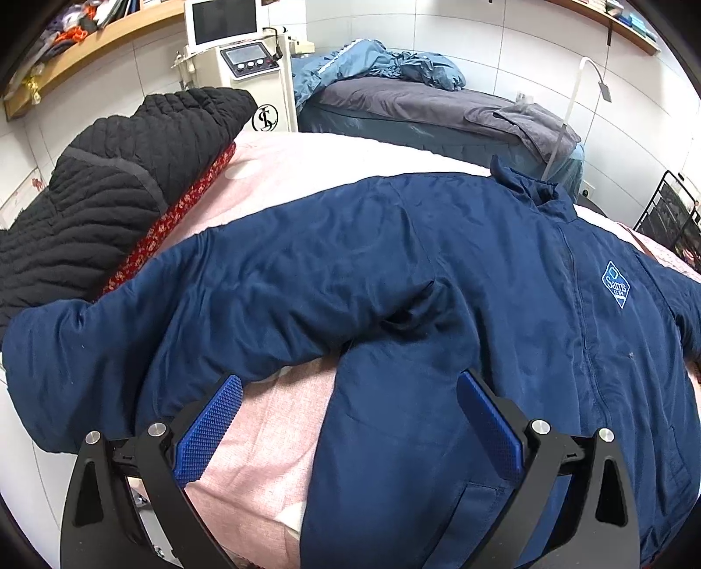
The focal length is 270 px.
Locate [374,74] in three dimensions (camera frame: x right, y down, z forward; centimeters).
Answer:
(13.6, -127.9, 115.9)

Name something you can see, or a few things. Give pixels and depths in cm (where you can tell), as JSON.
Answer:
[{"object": "black wire rack", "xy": [670, 215]}, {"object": "pink bed", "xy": [272, 437], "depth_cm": 18.4}, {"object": "black quilted coat", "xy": [101, 184]}, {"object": "large navy jacket", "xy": [438, 285], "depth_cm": 21.2}, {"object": "screen", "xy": [236, 57]}]

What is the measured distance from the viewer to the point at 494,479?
0.475 ft

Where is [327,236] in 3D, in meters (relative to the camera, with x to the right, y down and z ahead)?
(-0.024, -0.062, 0.274)

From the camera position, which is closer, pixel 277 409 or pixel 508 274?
pixel 277 409

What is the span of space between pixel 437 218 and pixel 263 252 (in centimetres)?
19.4

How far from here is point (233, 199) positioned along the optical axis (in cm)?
38.2

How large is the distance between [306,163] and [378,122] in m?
0.792

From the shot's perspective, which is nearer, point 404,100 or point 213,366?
point 213,366

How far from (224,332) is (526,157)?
96.6 cm

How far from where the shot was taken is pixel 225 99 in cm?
32.8

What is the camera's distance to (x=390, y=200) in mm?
287

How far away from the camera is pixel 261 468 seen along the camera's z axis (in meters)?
0.164

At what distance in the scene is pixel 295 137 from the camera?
0.539m

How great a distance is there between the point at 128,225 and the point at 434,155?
1.806 ft

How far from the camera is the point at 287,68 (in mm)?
806

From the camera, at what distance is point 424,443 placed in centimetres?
17.3

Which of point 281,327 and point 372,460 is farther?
point 281,327
